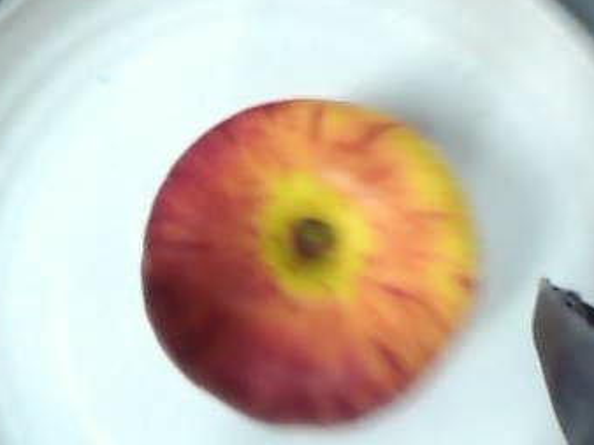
gripper opening for the apple @ (x=310, y=250)	6 cm.
sensor-to-apple @ (x=310, y=250) distance	14 cm.
